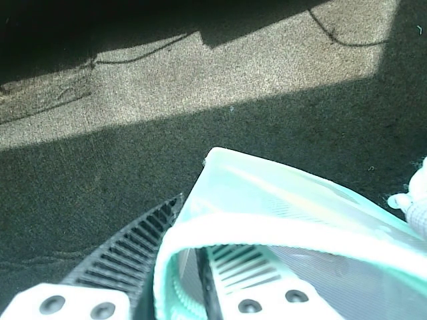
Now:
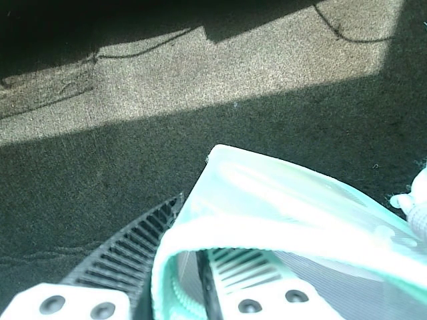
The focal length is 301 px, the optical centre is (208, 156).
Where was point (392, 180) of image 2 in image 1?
[388, 182]
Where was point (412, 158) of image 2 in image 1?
[408, 160]
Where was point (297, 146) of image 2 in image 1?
[294, 149]
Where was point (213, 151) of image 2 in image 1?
[210, 154]
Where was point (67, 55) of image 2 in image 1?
[65, 60]
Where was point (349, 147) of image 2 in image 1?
[345, 150]
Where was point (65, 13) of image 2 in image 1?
[62, 19]
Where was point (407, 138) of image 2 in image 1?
[402, 140]
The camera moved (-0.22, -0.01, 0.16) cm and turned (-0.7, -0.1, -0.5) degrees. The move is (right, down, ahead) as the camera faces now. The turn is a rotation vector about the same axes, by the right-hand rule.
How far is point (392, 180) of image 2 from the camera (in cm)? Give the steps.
Same point in image 1: (388, 182)
Lens distortion: small
Corrected for the turn = (388, 182) rotated by (0.7, 0.1, 0.5) degrees = (388, 180)
Parallax in x = 388 − 392 = -4 px, too small to triangulate
Estimated depth ≈ 23.8 cm
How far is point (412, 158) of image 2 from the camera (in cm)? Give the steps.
Same point in image 1: (408, 160)
Lens distortion: small
Corrected for the turn = (408, 160) rotated by (0.7, 0.1, 0.5) degrees = (409, 158)
Parallax in x = 409 − 412 = -3 px, too small to triangulate
Estimated depth ≈ 23.5 cm
